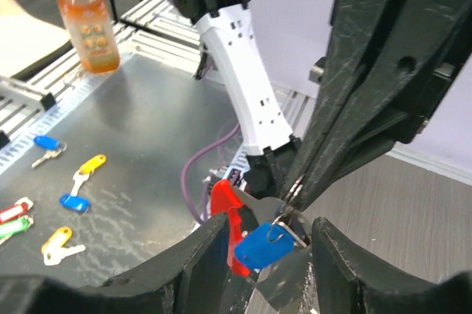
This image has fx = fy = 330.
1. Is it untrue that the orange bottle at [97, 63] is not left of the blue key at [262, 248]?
Yes.
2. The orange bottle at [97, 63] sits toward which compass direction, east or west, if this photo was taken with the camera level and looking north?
West.
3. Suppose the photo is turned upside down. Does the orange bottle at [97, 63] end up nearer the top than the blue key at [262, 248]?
No.
